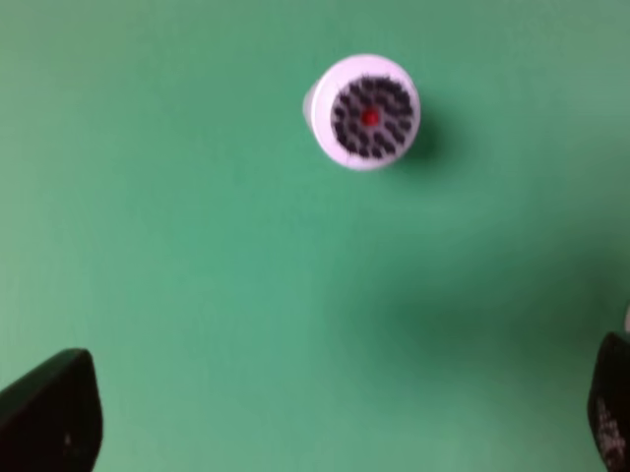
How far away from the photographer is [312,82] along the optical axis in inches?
12.90

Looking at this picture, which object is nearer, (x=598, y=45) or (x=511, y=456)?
(x=598, y=45)

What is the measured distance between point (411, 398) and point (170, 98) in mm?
224

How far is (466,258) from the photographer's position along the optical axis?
349 mm

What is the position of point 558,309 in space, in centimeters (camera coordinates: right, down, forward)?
(14.1, 4.1, 35.7)

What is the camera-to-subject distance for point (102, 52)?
0.32m

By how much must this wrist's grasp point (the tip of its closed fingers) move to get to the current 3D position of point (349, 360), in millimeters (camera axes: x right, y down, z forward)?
(14, 42, 234)

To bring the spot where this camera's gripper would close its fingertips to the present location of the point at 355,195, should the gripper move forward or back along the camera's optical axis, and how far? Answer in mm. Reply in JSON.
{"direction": "forward", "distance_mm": 216}

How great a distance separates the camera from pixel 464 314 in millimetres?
355

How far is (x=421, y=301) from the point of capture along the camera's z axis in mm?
353

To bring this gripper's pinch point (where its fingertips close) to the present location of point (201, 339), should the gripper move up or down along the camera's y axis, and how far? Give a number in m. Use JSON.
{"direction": "down", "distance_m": 0.029}

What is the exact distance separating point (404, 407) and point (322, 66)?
207mm

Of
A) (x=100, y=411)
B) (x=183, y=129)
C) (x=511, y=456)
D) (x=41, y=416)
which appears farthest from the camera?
(x=511, y=456)

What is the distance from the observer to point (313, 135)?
33.3cm

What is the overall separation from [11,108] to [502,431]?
1.114ft

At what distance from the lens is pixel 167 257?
13.48 inches

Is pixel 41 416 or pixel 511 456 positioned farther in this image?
pixel 511 456

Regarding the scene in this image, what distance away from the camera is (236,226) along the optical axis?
34.1 centimetres

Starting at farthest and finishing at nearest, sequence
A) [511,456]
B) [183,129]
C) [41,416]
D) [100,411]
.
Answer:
[511,456] → [183,129] → [100,411] → [41,416]

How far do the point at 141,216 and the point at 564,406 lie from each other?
0.28 metres

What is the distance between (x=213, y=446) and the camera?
366 millimetres

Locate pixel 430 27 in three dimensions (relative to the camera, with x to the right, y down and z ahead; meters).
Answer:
(0.059, -0.115, 0.325)

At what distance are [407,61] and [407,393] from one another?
19.5cm

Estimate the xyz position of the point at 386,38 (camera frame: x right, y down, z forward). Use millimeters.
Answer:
(36, -109, 325)

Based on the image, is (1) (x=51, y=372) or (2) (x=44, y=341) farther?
(2) (x=44, y=341)

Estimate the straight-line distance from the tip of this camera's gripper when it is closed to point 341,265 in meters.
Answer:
0.22

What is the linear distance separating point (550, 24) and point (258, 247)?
202 mm
